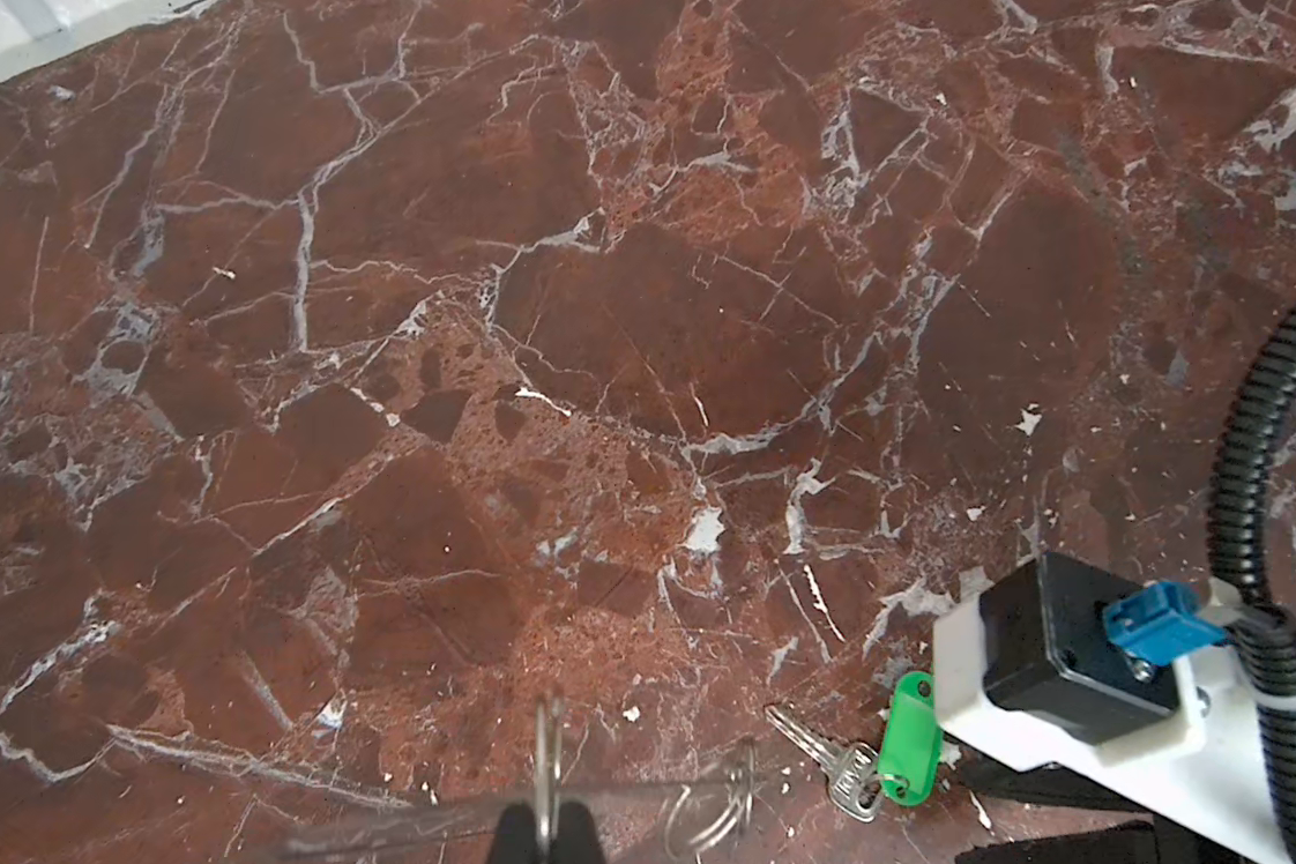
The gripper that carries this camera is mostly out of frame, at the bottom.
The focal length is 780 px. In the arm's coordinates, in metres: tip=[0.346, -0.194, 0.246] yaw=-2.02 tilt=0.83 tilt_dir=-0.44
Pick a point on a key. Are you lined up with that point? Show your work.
Key: at (848, 762)
Where the gripper would land, going straight down: (545, 764)
Offset right in the image ≈ 0.123 m
Offset up in the image ≈ -0.001 m
Image right, in the arm's axes = (cos(yaw), sin(yaw)) = (cos(-2.02), sin(-2.02)) = (-0.434, -0.901)
Image up, in the arm's axes = (-sin(yaw), cos(yaw)) = (0.901, -0.434)
Move = offset right × image right + offset up × image up = 0.123 × (-0.434, -0.901) + (-0.001) × (0.901, -0.434) = (-0.054, -0.110) m
New position = tip + move = (0.346, -0.194) + (-0.054, -0.110) = (0.292, -0.304) m
Distance to move = √((-0.054)² + (-0.110)²) = 0.123 m
Lined up (within 0.02 m)? 0.123 ≥ 0.02, so no
